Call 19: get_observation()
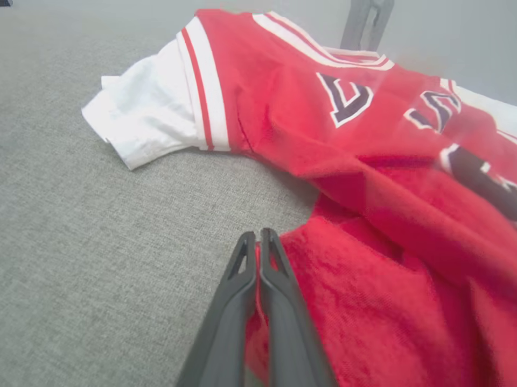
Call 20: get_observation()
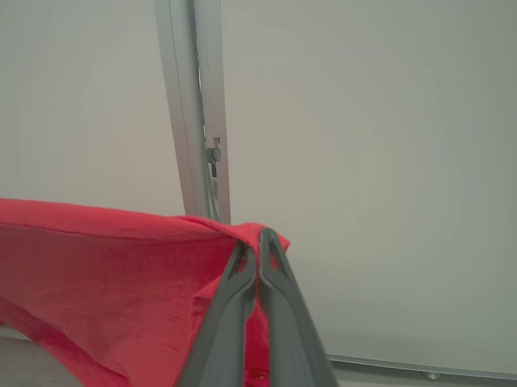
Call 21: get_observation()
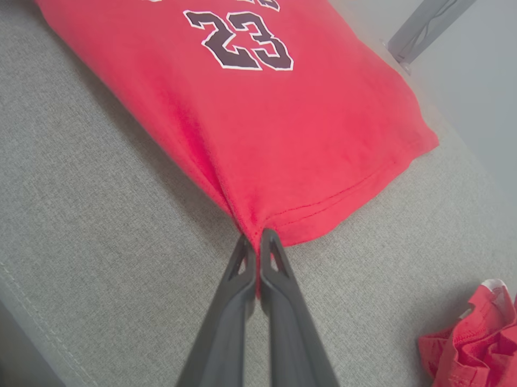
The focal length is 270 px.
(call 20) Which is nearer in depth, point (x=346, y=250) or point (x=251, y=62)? Point (x=251, y=62) is the nearer one.
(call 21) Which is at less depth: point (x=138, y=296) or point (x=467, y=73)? Going with point (x=138, y=296).
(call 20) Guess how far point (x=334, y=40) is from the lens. I'd say 31 cm.
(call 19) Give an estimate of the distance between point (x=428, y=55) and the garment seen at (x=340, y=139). I'd say 52 cm.
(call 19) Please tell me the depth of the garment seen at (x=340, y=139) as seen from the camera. 13 cm from the camera.
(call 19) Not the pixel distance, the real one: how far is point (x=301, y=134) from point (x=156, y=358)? That's roughly 12 cm.
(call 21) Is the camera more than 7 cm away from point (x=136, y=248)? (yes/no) yes
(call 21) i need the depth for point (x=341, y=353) About 20 cm.
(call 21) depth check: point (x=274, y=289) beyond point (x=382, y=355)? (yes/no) no
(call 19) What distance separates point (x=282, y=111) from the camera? Point (x=282, y=111) sits about 15 cm away.
